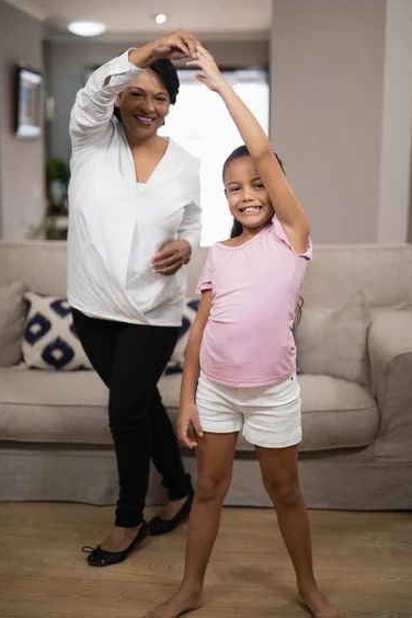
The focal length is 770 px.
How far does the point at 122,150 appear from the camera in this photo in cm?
207

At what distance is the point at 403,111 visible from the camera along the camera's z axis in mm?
3739

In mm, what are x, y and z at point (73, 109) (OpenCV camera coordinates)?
(-337, -511, 1974)

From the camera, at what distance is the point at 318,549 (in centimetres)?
230

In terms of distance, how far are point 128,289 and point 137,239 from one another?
14 centimetres

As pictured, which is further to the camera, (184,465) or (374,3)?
(374,3)

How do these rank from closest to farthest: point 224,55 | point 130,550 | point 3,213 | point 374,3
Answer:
1. point 130,550
2. point 374,3
3. point 3,213
4. point 224,55

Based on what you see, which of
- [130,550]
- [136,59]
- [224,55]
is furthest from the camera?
[224,55]

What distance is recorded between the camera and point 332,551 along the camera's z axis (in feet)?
7.51

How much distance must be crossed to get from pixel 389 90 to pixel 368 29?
32 centimetres

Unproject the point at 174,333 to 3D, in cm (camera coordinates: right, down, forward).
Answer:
(-9, 7, 219)

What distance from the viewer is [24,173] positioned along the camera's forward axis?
269 inches

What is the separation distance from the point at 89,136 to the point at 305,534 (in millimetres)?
1148

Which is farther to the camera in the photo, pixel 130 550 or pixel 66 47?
pixel 66 47

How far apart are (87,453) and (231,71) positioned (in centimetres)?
650

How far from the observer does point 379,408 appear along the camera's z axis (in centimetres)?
253

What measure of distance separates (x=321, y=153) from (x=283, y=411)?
7.99 feet

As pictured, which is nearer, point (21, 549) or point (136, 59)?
point (136, 59)

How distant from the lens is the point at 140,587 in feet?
6.76

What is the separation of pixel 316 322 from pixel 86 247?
107 cm

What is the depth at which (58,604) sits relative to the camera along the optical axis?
1970mm

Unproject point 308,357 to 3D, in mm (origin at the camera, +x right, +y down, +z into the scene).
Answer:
(371, 176, 2787)

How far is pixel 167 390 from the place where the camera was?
101 inches
